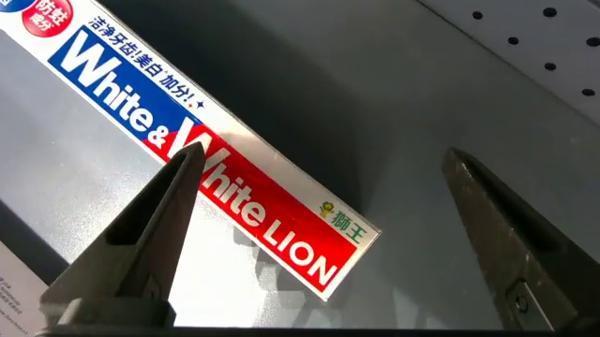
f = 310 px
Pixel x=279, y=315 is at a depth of 16 cm.
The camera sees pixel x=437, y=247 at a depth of 17 cm.
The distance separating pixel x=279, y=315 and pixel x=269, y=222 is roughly 6 cm.
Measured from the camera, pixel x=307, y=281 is 13 cm away.
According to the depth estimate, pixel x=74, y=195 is 17 cm from the camera.
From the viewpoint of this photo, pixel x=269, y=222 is 13 cm away.
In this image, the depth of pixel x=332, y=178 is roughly 18 cm.
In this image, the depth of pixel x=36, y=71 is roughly 18 cm.
